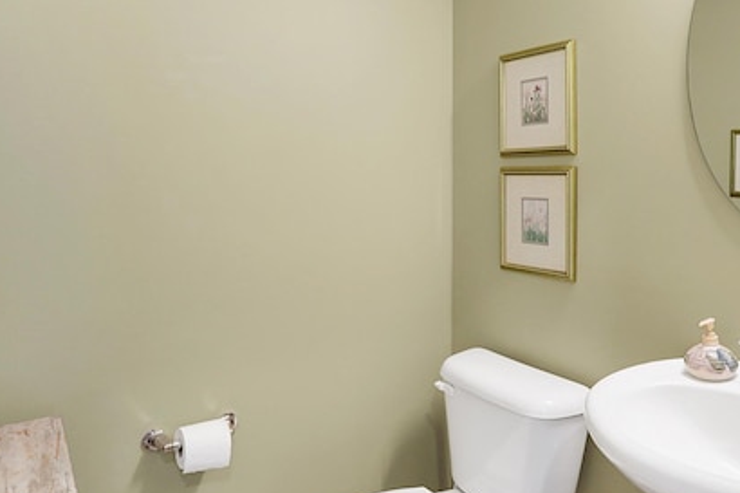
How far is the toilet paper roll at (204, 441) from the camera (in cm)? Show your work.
Edges: (174, 437), (232, 437)
Actual size ≈ 15.5 cm
Size in the image = 232 − 174 = 58 px
Focal length ≈ 590 px
Depth = focal length × actual size / size in the image = 590 × 15.5 / 58 = 157.7 cm
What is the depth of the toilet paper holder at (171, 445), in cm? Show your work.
Edges: (141, 446), (236, 424)
Actual size ≈ 26.3 cm
Size in the image = √((236 − 141)² + (446 − 424)²) = 98 px
Depth = focal length × actual size / size in the image = 590 × 26.3 / 98 = 158.3 cm
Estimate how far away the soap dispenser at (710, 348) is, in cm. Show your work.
Edges: (711, 317), (711, 382)
Actual size ≈ 14.3 cm
Size in the image = 382 − 317 = 65 px
Depth = focal length × actual size / size in the image = 590 × 14.3 / 65 = 129.8 cm
